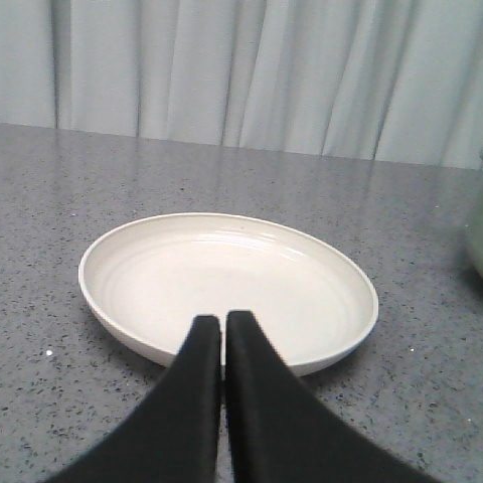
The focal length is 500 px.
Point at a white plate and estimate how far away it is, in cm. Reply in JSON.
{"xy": [142, 262], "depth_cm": 36.9}
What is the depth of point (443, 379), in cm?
30.4
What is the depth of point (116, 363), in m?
0.283
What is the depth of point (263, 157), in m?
0.731
